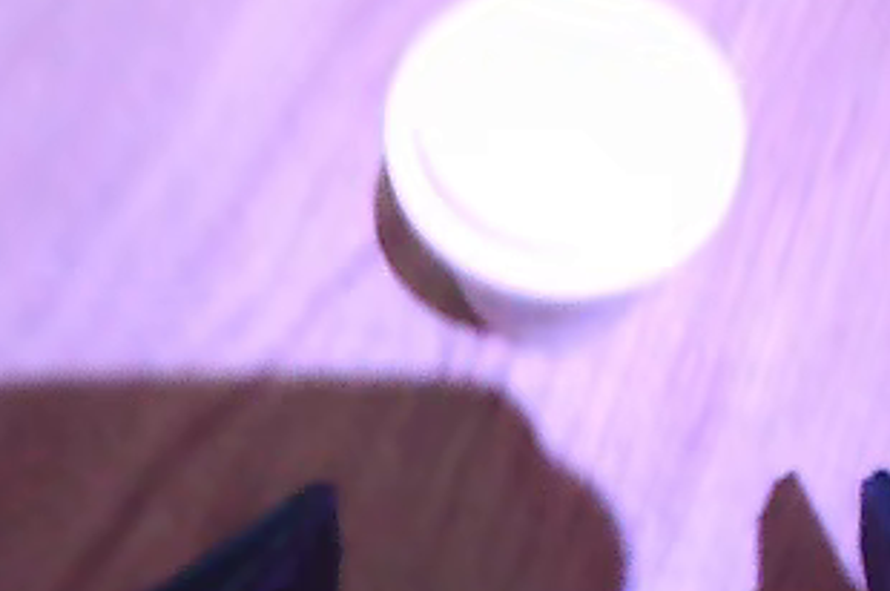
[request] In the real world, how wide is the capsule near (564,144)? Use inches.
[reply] 1.5 inches
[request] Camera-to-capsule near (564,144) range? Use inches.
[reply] 5.2 inches
